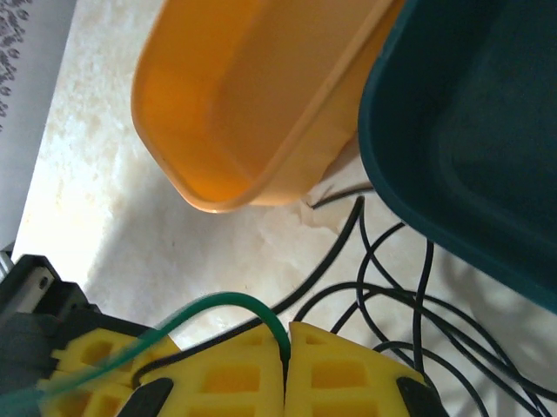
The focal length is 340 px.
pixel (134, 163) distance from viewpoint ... 0.36 m
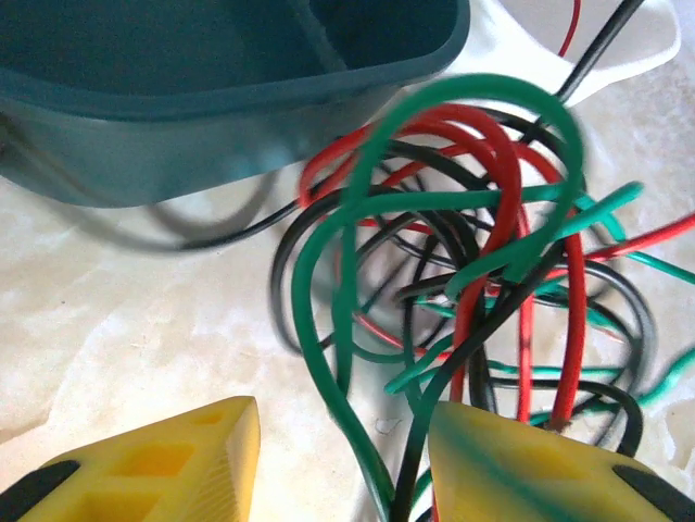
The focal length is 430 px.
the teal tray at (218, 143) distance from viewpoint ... 0.11 m
